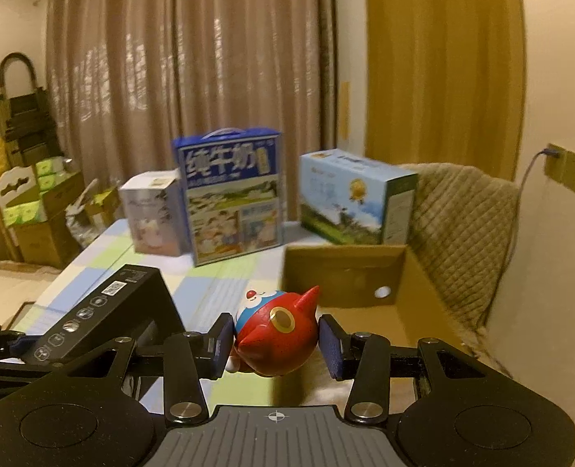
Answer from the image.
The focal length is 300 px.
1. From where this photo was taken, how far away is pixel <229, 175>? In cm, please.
63.1 cm.
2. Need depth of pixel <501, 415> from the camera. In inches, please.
1.8 in.
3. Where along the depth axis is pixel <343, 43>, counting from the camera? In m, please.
1.152 m.
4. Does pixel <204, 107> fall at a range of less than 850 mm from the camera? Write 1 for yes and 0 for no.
0
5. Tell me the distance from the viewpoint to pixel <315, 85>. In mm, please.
1414 mm.
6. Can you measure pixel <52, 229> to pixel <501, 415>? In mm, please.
1526 mm.
